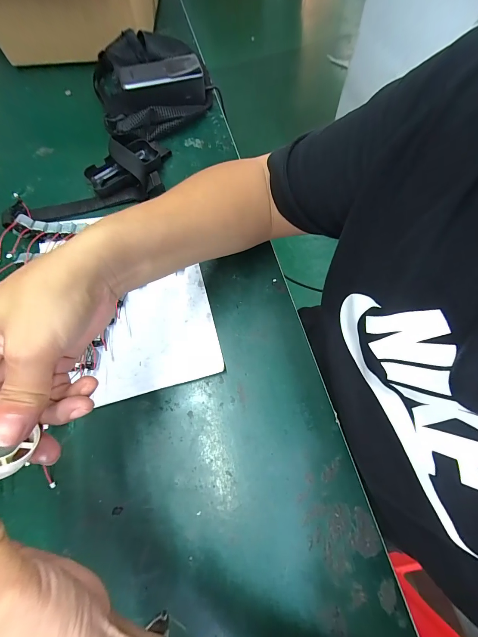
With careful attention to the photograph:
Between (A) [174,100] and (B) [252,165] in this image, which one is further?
(A) [174,100]

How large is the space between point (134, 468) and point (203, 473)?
73 mm

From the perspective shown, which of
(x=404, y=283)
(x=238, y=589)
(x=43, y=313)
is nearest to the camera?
(x=43, y=313)

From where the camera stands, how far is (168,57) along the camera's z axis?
47.6 centimetres

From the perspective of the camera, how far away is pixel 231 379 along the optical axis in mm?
335

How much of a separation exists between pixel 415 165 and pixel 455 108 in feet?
0.108

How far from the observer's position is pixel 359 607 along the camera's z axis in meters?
0.259

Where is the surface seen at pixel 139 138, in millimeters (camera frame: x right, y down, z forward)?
(-153, -278, 441)

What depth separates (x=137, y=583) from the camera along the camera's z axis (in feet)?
0.874

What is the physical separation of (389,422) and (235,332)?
0.187 meters

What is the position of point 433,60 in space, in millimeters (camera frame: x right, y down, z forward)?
(140, -186, 206)

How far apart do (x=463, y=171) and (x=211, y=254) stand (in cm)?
21.5

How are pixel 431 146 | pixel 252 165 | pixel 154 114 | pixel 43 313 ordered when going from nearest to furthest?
pixel 43 313, pixel 431 146, pixel 252 165, pixel 154 114

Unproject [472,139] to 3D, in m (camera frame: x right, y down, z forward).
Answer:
(0.136, -0.105, 0.167)

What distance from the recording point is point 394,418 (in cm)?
25.5

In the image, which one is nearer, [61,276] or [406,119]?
[61,276]

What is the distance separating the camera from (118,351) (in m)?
0.349

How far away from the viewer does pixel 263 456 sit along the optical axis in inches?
12.00

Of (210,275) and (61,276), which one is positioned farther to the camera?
(210,275)

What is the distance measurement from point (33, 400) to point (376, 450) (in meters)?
0.282

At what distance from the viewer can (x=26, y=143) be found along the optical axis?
0.480m

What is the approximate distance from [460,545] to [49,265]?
1.006 ft

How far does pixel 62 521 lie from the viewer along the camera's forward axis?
28.6cm
